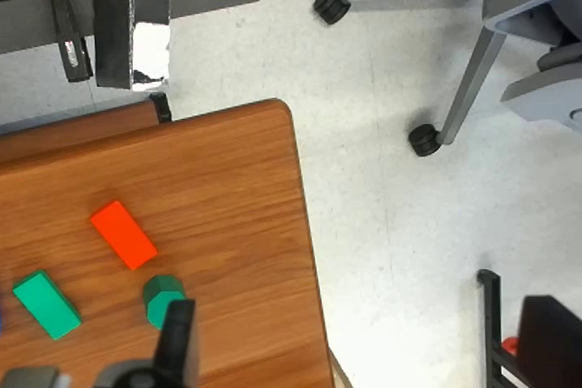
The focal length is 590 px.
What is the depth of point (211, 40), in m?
1.165
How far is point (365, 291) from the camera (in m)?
1.452
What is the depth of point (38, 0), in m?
0.462
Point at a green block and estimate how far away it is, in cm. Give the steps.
Location: (38, 294)
Endpoints: (25, 278), (69, 331)
Apparent span = √((69 - 25)² + (331 - 278)²) = 69 px
Physical span ≈ 6.0 cm
Depth = focal length · physical span / apparent span = 590 · 6.0 / 69 = 51.3 cm
